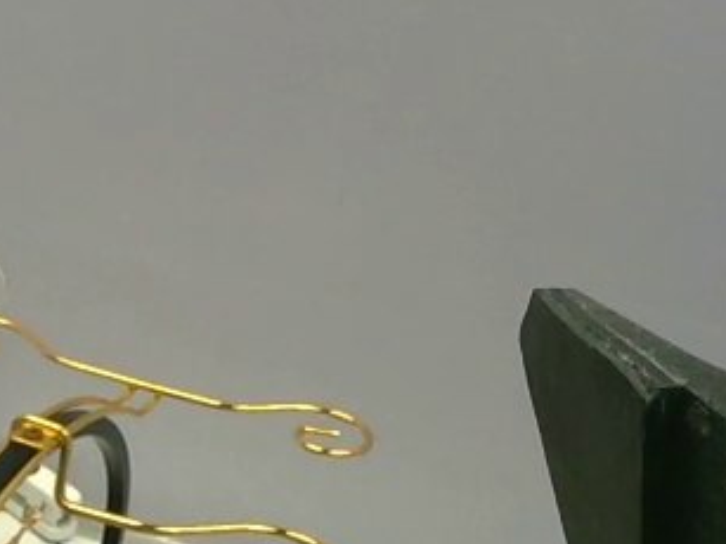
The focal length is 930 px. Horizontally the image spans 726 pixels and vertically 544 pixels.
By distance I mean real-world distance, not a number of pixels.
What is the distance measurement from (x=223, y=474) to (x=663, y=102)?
45.2 centimetres

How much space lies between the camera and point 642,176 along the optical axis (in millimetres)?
663

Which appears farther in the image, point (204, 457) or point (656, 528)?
point (204, 457)

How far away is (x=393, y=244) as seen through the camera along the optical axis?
70.6 centimetres

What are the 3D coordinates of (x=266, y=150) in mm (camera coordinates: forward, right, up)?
(700, -74, 93)

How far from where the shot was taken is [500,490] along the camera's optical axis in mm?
750

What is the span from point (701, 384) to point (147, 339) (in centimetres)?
69.4

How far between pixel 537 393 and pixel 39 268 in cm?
68.3

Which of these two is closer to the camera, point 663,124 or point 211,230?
point 663,124

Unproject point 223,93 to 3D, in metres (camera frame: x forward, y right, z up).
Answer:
(0.693, -0.106, 0.135)

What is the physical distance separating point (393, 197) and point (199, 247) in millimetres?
160

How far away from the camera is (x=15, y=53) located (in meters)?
0.710

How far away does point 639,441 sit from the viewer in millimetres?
108

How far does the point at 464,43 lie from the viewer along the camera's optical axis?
2.147ft

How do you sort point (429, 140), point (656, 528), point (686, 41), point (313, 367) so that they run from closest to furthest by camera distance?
point (656, 528)
point (686, 41)
point (429, 140)
point (313, 367)

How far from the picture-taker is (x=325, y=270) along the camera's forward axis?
0.721 meters

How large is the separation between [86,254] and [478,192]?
32.0cm

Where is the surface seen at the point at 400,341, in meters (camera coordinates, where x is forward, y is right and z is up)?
(0.727, 0.028, -0.052)

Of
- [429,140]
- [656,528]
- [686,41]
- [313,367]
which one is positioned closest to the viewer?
[656,528]

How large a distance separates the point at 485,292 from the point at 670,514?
607mm

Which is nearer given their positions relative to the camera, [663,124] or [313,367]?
[663,124]

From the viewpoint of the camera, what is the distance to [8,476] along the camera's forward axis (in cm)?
34.5

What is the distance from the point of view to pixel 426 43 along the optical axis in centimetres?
65.9
